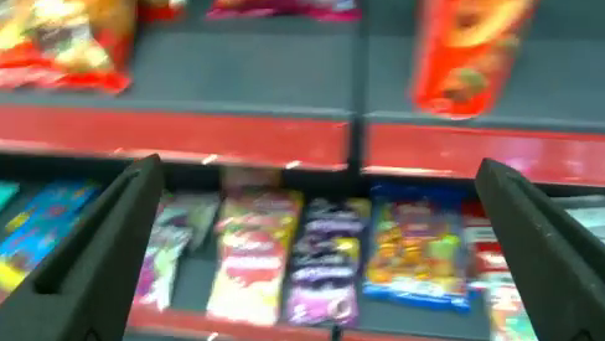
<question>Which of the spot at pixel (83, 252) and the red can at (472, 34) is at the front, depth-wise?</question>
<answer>spot at pixel (83, 252)</answer>
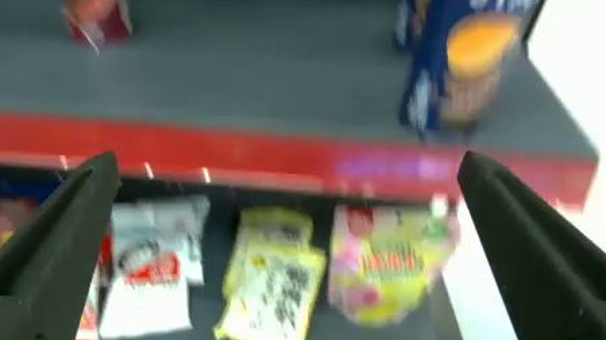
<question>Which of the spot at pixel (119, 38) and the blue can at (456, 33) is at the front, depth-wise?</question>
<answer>blue can at (456, 33)</answer>
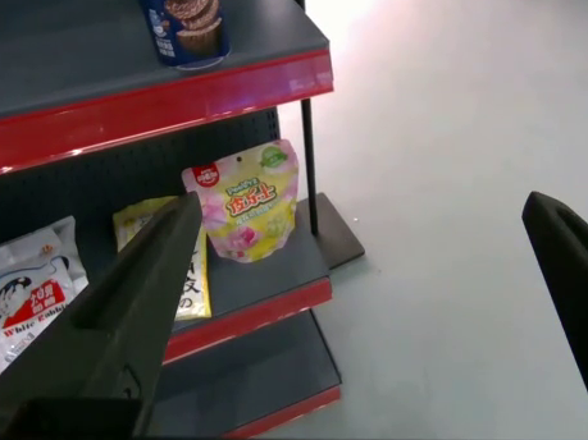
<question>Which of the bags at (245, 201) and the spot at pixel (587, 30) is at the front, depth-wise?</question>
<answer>bags at (245, 201)</answer>
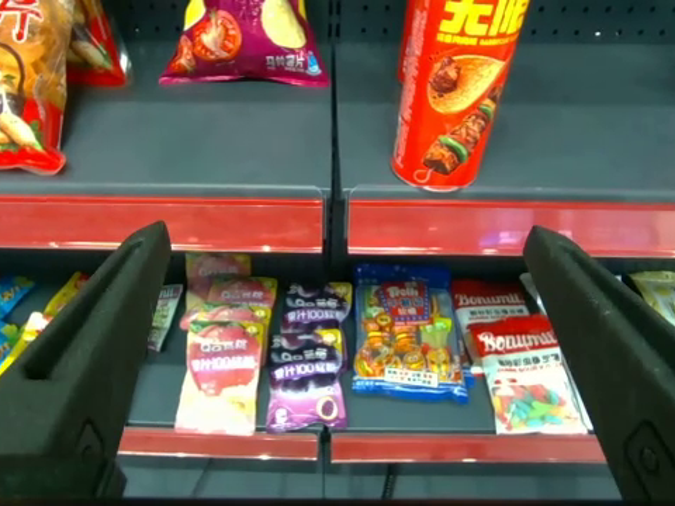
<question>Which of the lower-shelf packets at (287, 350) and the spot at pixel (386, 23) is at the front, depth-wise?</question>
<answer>spot at pixel (386, 23)</answer>
